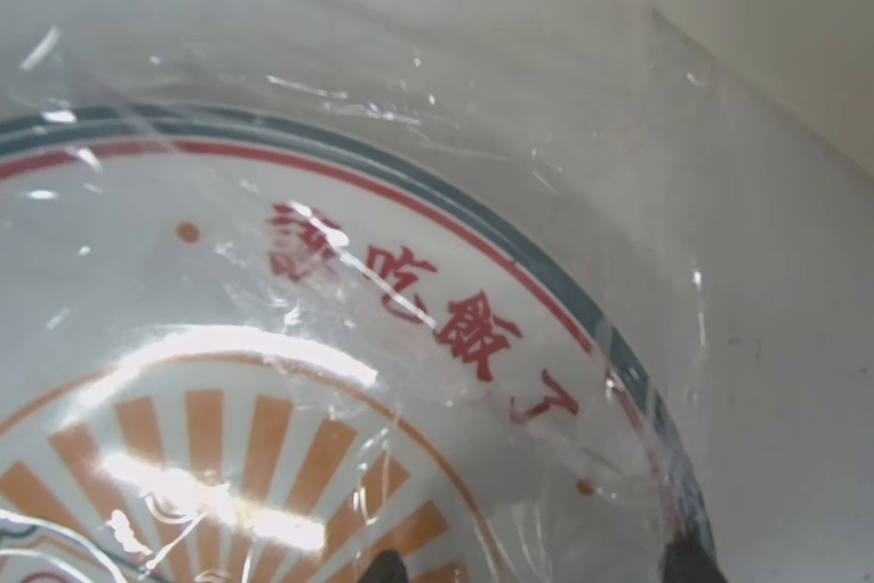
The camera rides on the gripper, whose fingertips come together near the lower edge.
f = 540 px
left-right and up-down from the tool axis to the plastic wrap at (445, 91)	Left: 6 mm, then up: 67 mm.
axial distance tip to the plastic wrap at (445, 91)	42 mm.
